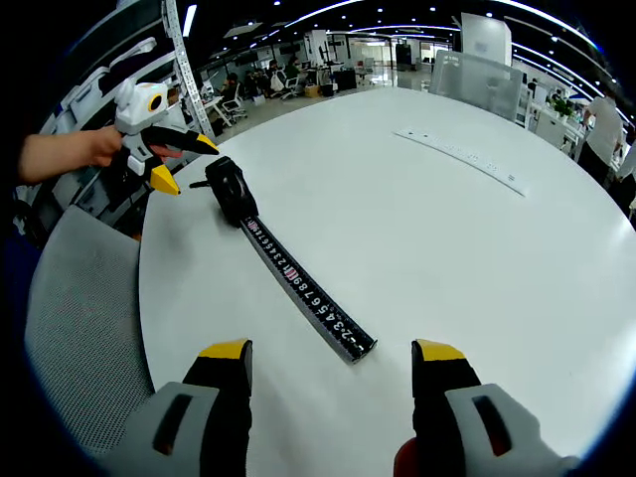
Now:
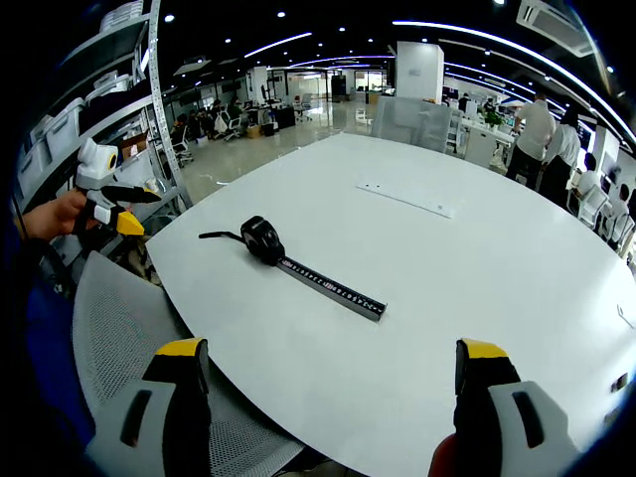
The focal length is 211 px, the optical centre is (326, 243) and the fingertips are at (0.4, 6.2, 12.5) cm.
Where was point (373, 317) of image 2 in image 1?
[346, 357]
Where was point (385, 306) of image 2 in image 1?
[373, 342]
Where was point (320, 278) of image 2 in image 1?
[284, 257]
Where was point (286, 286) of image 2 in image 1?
[240, 259]
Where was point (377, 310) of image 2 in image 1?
[356, 346]
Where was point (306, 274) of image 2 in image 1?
[268, 246]
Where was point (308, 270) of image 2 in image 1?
[274, 241]
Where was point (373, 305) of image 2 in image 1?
[351, 333]
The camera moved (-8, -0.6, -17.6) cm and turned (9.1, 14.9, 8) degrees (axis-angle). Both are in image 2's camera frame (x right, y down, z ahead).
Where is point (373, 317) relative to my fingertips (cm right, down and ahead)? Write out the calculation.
In image 1: (346, 357)
Lens distortion: noticeable, but triangulation still works here
With the camera's turn undone = (346, 357) rotated by (-9.1, -14.9, -8) degrees = (310, 404)
Shift in y = 404 - 317 = 87 px
Pixels from centre = 404 - 243 = 161 px
Depth = (focal length * move down - pixels from centre * move ahead) / shift = (211 * (-0.6) - 161 * (-17.6)) / 87 = (-126.6 - (-2833.6)) / 87 = 2707 / 87 = 31.1 cm
Right of the camera: about 7.3 cm
Down from the camera: about 11.5 cm
Offset = (right, down, depth) - fingertips = (7.3, 11.5, 31.1) - (0.4, 6.2, 12.5) = (6.9, 5.3, 18.6) cm
Would closing now pinch that exact spot? no
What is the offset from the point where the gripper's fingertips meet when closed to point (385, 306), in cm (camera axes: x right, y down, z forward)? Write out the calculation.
In image 1: (373, 342)
Lens distortion: small
With the camera's turn undone = (373, 342) rotated by (-9.1, -14.9, -8) degrees = (336, 378)
Shift in y = 378 - 306 = 72 px
Pixels from centre = 378 - 243 = 135 px
Depth = (focal length * move down - pixels from centre * move ahead) / shift = (211 * (-0.6) - 135 * (-17.6)) / 72 = (-126.6 - (-2376)) / 72 = 2249.4 / 72 = 31.2 cm
Right of the camera: about 9.2 cm
Down from the camera: about 9.8 cm
Offset = (right, down, depth) - fingertips = (9.2, 9.8, 31.2) - (0.4, 6.2, 12.5) = (8.8, 3.6, 18.7) cm
Would closing now pinch that exact spot? no
